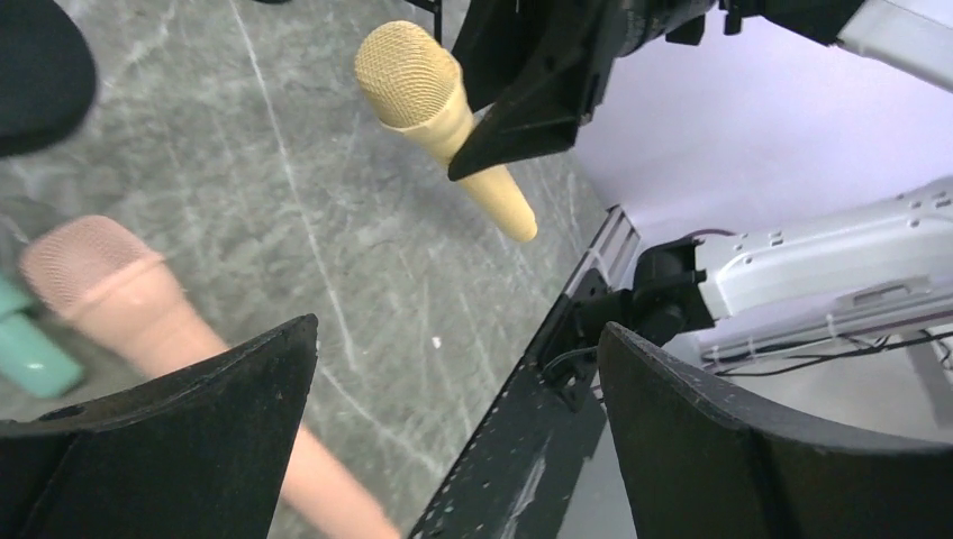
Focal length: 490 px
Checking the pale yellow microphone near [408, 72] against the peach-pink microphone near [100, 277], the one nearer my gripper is the pale yellow microphone.
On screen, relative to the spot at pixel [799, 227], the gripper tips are lower.
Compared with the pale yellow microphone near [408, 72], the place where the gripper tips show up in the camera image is lower.
